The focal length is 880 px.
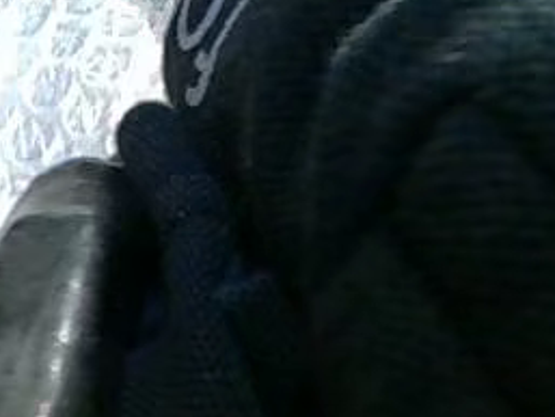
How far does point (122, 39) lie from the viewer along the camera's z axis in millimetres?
129

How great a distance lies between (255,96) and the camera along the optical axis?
0.08 metres

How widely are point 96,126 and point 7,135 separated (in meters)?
0.01

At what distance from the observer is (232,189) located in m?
0.09

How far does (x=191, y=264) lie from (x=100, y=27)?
0.207ft

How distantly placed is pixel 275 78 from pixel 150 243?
21 mm

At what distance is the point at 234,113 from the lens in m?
0.09

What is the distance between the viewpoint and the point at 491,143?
0.06 metres

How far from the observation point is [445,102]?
0.06m

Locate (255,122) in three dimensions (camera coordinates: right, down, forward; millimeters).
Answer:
(-2, -8, 84)

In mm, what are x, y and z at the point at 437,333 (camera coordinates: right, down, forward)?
(12, 9, 67)

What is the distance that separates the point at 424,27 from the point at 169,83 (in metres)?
0.04

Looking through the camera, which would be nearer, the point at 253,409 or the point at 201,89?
the point at 253,409

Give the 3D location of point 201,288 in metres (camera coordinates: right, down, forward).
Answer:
(-0.007, 0.007, 0.079)

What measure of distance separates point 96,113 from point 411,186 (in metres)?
0.07

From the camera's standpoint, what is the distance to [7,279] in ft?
0.23

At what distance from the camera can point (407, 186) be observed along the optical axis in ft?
0.22

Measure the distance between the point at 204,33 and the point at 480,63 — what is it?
0.142 ft

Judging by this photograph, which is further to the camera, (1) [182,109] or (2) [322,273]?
(1) [182,109]

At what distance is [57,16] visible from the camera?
13.5 cm
